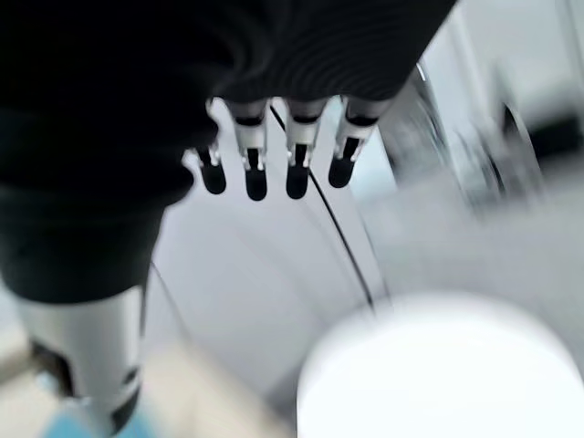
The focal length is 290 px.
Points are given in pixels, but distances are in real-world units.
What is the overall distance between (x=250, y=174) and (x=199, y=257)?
64.0cm

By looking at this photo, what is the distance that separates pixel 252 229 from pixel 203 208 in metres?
0.15

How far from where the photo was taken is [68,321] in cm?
6.2

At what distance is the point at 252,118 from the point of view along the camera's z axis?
0.12 m

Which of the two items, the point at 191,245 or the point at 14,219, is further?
the point at 191,245

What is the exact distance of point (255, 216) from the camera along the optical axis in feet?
2.72

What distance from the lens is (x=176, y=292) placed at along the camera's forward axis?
0.75 metres

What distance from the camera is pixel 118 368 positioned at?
0.234 ft

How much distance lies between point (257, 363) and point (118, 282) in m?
0.86

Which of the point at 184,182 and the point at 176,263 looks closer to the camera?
the point at 184,182

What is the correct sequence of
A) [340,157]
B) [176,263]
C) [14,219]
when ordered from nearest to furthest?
[14,219], [340,157], [176,263]

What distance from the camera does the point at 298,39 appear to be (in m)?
0.06

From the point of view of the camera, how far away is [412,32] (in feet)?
0.21

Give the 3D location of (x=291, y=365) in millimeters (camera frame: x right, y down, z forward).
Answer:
(41, 406, 884)

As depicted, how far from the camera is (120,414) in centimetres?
7.8

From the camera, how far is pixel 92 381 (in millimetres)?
69

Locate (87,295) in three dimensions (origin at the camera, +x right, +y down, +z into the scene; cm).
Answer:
(-4.0, 1.3, 6.1)

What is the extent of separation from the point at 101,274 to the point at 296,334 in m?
0.90

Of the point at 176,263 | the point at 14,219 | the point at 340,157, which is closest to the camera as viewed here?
the point at 14,219

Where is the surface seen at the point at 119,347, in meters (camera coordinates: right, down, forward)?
(-0.038, 0.027, 0.069)

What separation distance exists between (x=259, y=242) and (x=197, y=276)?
0.647 feet

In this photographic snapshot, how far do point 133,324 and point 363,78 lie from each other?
8.4cm

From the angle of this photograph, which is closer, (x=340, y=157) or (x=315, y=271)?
(x=340, y=157)
